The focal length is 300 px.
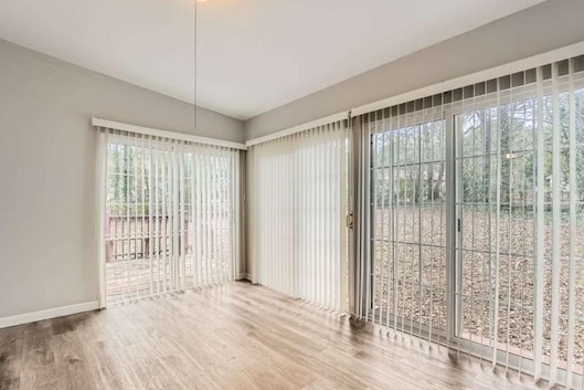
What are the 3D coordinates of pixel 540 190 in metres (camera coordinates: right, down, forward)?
(1.75, -0.03, 2.01)

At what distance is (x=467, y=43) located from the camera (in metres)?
2.46

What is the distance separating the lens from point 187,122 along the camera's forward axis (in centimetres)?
469

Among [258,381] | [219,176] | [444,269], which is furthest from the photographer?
[219,176]

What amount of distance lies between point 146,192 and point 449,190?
372 cm

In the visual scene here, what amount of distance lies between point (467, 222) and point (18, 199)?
14.9 ft

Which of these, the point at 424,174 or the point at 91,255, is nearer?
the point at 424,174

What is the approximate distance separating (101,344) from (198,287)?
1791 millimetres

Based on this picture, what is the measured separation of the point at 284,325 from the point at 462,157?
7.88 feet

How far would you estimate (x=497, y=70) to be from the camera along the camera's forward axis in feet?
7.23

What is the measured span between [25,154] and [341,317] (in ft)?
12.9

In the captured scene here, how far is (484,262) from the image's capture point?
7.62 feet

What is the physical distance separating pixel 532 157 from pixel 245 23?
2.57m

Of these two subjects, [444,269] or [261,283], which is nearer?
[444,269]

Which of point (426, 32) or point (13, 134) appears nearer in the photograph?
point (426, 32)

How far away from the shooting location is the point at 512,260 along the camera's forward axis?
7.07 ft

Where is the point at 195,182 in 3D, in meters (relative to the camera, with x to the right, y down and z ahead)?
(-1.44, -0.18, 4.64)

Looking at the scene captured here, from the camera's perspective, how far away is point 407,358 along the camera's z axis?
2.41m

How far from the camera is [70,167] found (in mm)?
3747

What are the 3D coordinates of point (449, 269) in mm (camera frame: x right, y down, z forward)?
(1386, 650, 2520)

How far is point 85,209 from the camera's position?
382cm

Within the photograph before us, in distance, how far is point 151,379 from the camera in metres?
2.24

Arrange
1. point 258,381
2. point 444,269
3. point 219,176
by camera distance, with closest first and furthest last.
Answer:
point 258,381 → point 444,269 → point 219,176
